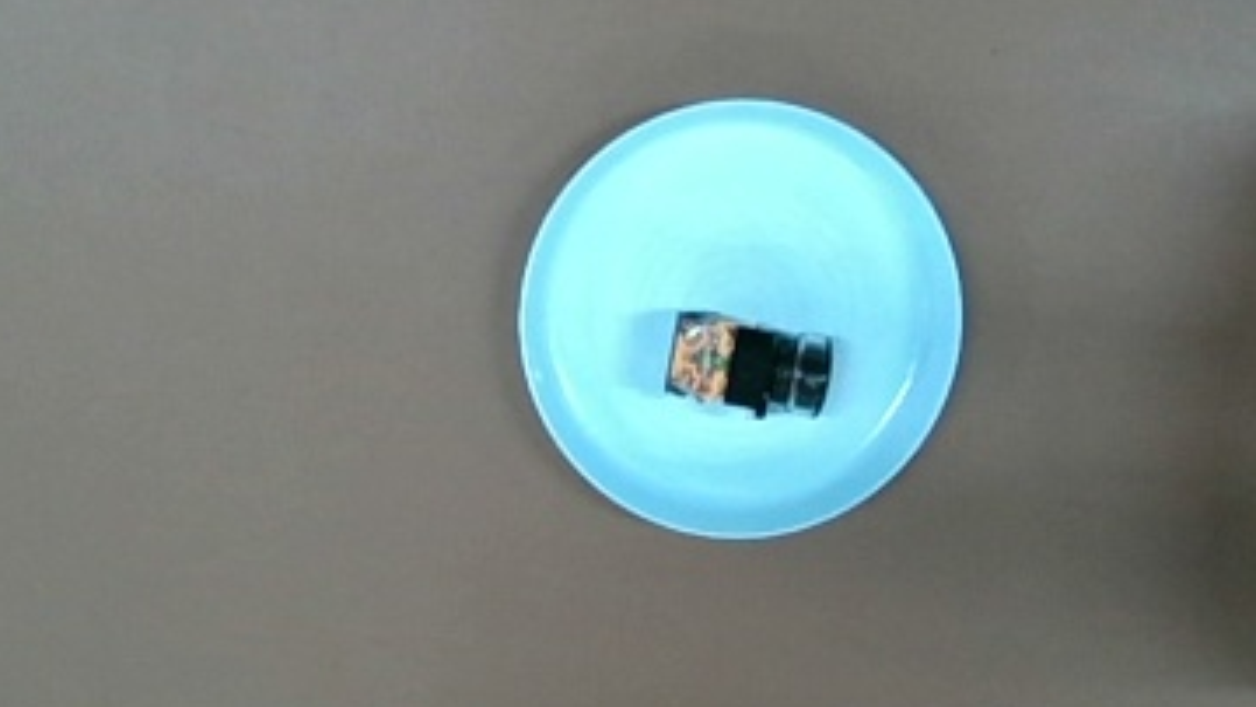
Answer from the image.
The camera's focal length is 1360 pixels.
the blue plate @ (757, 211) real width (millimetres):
186
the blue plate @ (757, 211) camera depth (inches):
22.8
